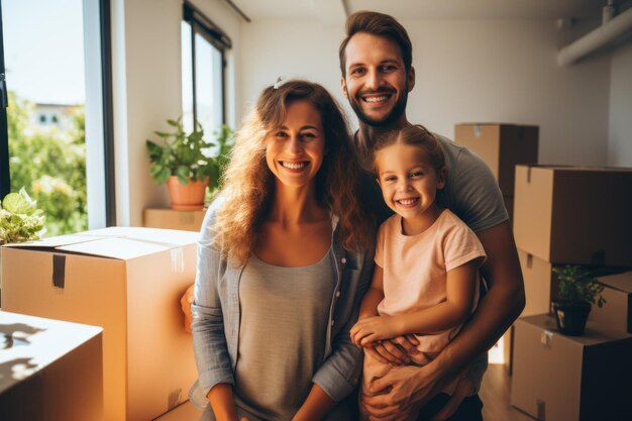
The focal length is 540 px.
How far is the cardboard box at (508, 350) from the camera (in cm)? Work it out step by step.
Edge pixels: (512, 325), (508, 373)
True span ≈ 28.8 cm
Span in the image = √((512 − 508)² + (373 − 325)²) = 48 px
Distance from the camera = focal length × true span / span in the image = 540 × 28.8 / 48 = 324.0 cm
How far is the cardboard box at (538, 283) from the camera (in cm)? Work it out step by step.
Edge pixels: (530, 253), (532, 315)
True span ≈ 35.1 cm
Span in the image = √((532 − 530)² + (315 − 253)²) = 62 px
Distance from the camera = focal length × true span / span in the image = 540 × 35.1 / 62 = 305.7 cm
